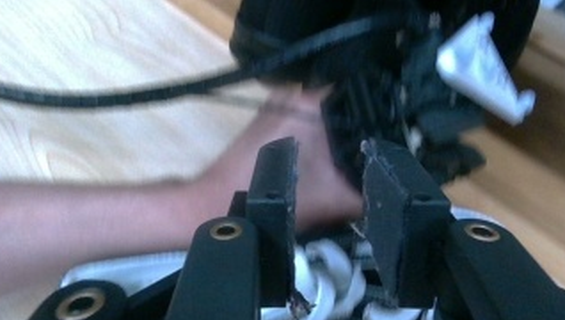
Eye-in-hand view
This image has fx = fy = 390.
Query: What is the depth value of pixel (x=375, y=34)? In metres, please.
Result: 0.200 metres
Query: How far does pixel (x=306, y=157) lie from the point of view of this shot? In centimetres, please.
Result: 21.3 centimetres
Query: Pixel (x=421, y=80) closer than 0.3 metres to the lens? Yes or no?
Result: yes
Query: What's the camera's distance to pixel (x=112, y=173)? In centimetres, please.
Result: 29.0 centimetres
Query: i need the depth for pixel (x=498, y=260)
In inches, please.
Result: 2.4 inches
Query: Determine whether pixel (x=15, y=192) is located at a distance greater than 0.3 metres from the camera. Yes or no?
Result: no
